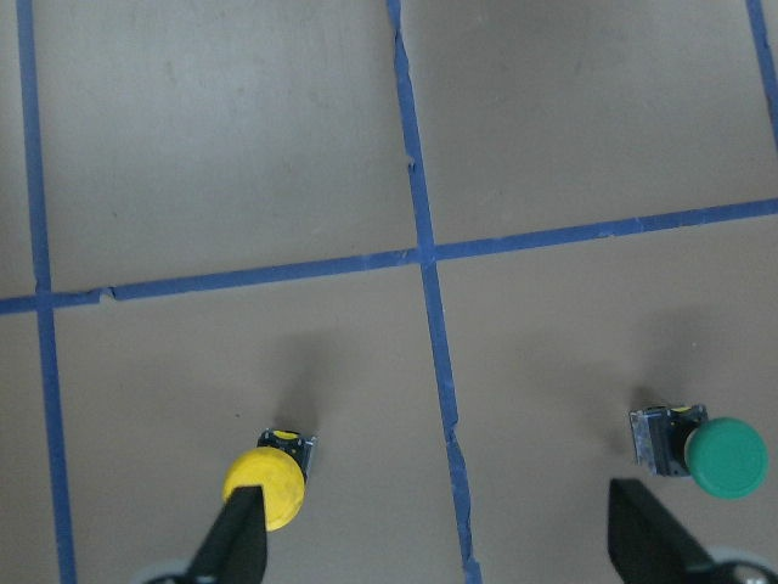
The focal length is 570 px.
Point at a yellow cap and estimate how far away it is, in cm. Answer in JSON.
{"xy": [269, 467], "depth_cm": 27.3}
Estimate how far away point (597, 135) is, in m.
0.366
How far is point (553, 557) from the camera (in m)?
0.339
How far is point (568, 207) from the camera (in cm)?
36.1
